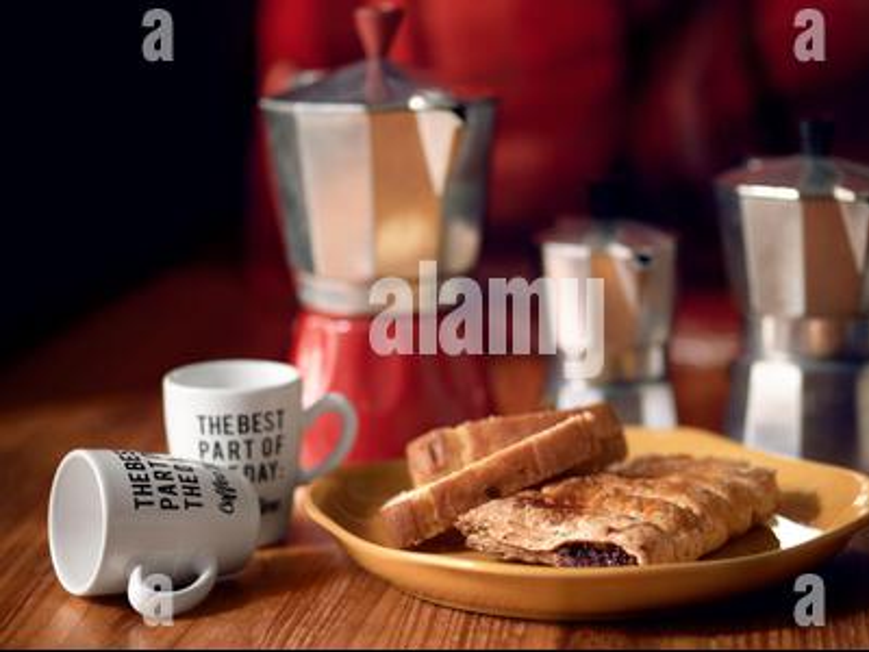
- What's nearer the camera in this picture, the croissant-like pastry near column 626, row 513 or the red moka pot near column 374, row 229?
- the croissant-like pastry
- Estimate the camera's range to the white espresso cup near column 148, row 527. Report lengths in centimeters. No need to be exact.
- approximately 91 cm
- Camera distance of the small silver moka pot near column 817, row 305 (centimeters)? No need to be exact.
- approximately 108 cm
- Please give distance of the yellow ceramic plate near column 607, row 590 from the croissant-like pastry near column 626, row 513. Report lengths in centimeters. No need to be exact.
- approximately 4 cm
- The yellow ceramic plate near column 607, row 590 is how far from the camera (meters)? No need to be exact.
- approximately 0.88 m
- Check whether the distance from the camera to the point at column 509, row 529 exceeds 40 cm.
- yes
